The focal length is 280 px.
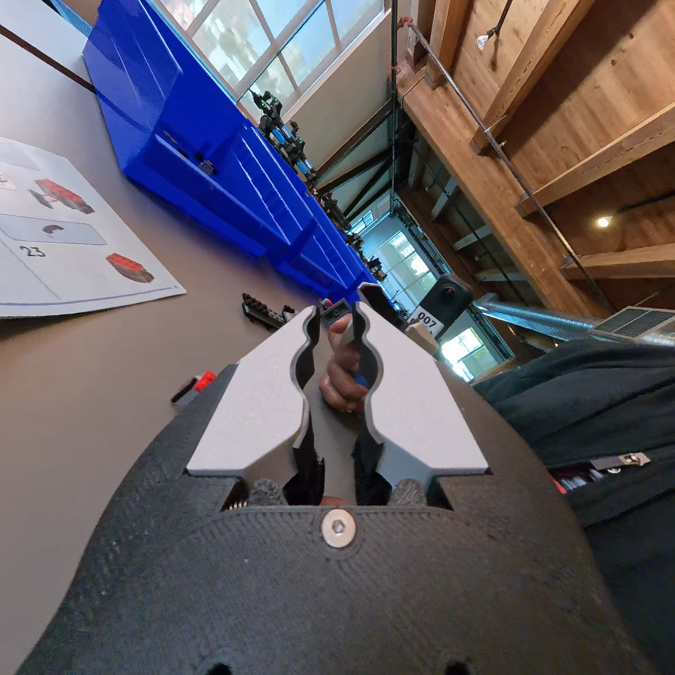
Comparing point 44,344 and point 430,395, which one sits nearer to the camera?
point 430,395

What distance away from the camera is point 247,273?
36.4 cm

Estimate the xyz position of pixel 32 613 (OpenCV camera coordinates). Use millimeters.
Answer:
(-88, 80, 82)

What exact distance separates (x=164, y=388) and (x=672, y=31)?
3666 millimetres

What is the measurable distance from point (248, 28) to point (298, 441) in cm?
406.4

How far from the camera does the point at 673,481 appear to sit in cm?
20.6

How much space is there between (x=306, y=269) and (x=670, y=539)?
0.47 metres

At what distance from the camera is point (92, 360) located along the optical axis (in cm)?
13.9

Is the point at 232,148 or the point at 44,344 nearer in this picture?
the point at 44,344

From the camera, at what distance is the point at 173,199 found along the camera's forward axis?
29.3 centimetres

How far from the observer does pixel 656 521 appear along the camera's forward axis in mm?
192

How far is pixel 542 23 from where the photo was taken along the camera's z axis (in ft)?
7.66

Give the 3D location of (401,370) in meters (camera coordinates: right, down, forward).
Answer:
(0.021, 0.011, 0.092)

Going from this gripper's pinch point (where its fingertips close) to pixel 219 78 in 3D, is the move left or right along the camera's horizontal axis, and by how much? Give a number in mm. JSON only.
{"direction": "left", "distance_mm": 1201}

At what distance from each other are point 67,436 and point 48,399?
0.059 ft

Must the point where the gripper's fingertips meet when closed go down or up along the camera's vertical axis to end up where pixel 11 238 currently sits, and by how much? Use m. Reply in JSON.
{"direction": "up", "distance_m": 0.033}

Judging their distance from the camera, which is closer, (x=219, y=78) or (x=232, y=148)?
(x=232, y=148)

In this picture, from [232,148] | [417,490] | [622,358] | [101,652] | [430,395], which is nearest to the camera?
[101,652]

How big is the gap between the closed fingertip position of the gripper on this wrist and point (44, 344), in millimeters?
135

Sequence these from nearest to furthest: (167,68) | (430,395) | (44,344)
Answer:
(430,395)
(44,344)
(167,68)

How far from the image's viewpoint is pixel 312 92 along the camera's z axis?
12.157 ft

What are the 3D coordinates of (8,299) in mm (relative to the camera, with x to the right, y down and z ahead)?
(-138, -16, 119)

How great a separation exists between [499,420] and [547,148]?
16.076 feet

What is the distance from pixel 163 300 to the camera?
0.21 meters

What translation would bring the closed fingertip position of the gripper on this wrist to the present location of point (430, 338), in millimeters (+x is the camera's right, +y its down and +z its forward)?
(75, 17, 75)

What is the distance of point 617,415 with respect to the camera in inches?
10.33

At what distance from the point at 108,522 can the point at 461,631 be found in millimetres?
64
